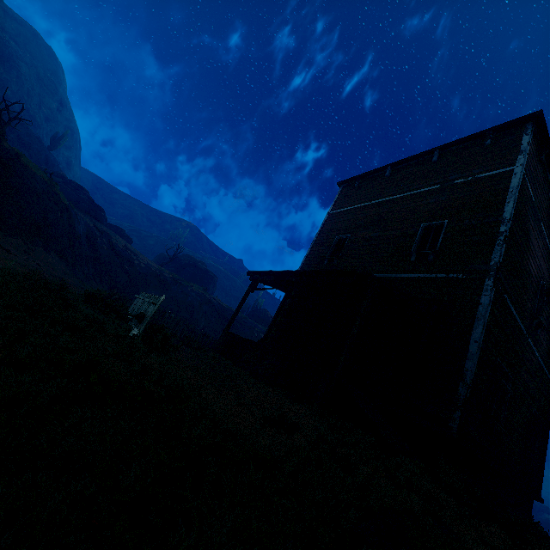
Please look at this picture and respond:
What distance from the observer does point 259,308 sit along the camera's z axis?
135 ft

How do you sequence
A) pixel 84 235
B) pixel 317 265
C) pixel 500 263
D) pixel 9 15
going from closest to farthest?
pixel 500 263
pixel 317 265
pixel 84 235
pixel 9 15

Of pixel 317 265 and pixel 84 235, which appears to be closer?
pixel 317 265

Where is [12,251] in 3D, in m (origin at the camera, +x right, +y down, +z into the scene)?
(-9.99, -0.90, 10.46)

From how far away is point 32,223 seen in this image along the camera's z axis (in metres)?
14.2

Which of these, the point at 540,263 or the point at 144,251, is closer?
the point at 540,263

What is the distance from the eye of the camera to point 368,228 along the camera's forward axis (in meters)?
11.8

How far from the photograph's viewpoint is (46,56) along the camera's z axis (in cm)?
5506

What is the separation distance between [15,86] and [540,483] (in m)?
67.5

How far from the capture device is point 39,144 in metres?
34.8

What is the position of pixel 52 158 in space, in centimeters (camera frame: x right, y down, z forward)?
(-3007, -1576, 3722)

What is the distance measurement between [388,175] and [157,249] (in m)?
60.5

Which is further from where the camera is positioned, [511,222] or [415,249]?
[415,249]

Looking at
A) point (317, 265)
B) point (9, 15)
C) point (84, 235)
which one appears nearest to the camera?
point (317, 265)

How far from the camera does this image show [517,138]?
354 inches

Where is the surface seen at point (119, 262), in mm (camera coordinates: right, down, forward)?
(-14880, -1189, 26234)

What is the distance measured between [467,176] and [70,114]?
7471 cm

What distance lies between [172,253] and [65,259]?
49856 mm

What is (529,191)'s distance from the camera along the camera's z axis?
880 cm

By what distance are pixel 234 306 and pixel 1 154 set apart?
49.1 metres

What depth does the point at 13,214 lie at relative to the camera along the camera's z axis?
13.2 m

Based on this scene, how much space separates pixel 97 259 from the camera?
23.3 metres

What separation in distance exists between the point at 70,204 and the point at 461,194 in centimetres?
2346
